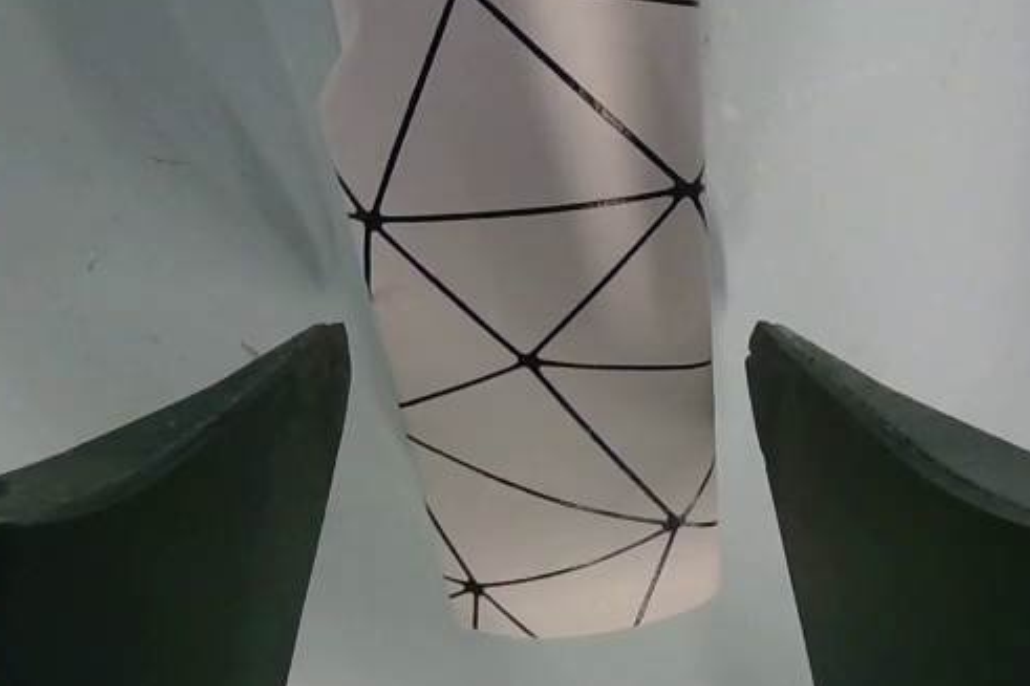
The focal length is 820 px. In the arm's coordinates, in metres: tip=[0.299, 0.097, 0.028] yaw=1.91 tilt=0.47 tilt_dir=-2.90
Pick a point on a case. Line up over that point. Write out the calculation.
Case: at (523, 55)
Spot straight below the gripper: (546, 341)
Offset right in the picture ≈ -0.003 m
Offset up in the picture ≈ 0.056 m
Picture right, in the arm's axes = (cos(yaw), sin(yaw)) = (cos(1.91), sin(1.91)) = (-0.333, 0.943)
Picture up, in the arm's axes = (-sin(yaw), cos(yaw)) = (-0.943, -0.333)
Move = offset right × picture right + offset up × picture up = -0.003 × (-0.333, 0.943) + 0.056 × (-0.943, -0.333) = (-0.052, -0.021) m
New position = tip + move = (0.299, 0.097) + (-0.052, -0.021) = (0.247, 0.076) m
Distance to move = √((-0.052)² + (-0.021)²) = 0.056 m
Already lined up (within 0.02 m)? 0.056 ≥ 0.02, so no
